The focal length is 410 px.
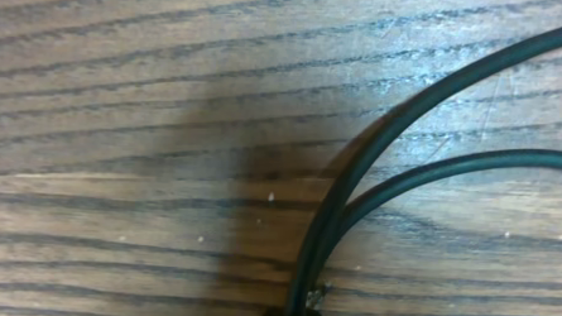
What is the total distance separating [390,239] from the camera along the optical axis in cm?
9.3

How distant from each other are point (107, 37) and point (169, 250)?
0.052m

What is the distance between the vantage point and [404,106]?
0.093 m

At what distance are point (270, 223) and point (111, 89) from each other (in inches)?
1.92

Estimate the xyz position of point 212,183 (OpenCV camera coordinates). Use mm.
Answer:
(-16, 6, 97)

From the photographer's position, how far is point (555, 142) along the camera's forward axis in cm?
9.0

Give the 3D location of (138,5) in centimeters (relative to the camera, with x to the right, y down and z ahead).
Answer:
(-3.3, -3.5, 9.8)

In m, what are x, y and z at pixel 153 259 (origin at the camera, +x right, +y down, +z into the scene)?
(-0.030, 0.024, 0.098)

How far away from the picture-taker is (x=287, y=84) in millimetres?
95

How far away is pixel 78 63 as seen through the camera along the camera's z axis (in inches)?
3.91

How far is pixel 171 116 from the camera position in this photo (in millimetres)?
97

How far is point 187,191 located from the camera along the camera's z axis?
97 mm

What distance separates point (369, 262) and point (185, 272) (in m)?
0.044

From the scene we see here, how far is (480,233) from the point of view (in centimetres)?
9.1

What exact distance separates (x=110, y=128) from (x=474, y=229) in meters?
0.088

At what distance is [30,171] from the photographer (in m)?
0.100

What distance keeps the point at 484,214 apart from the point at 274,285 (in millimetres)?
51
